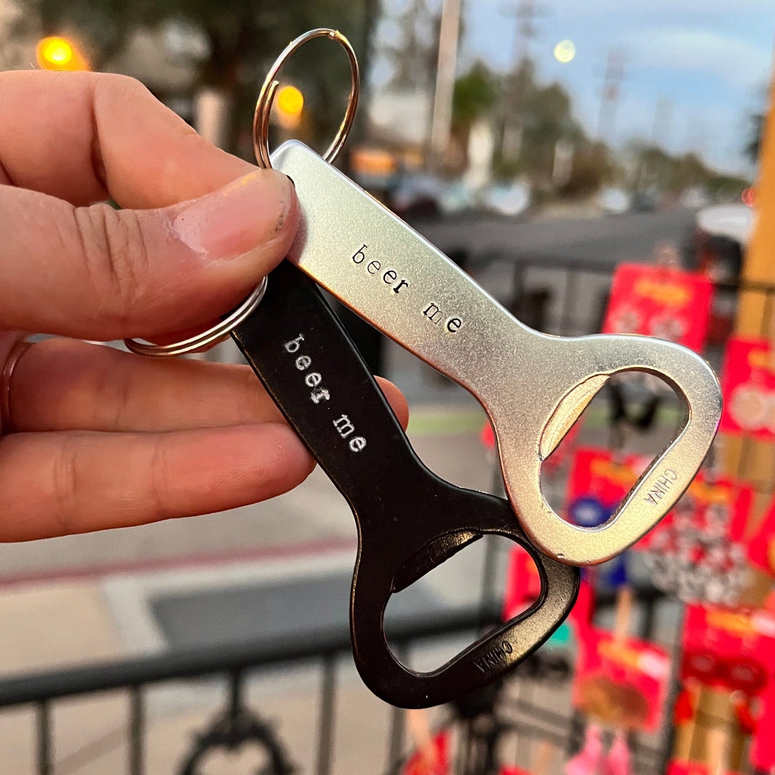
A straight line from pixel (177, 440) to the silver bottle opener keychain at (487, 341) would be 0.060 metres long.
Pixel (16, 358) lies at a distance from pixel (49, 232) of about 0.049 metres.
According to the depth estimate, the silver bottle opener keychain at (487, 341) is 0.190 metres from the camera.
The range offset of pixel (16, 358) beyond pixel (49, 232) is 0.041 metres.
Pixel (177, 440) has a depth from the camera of 0.208 metres.
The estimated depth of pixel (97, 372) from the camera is 0.225 metres.
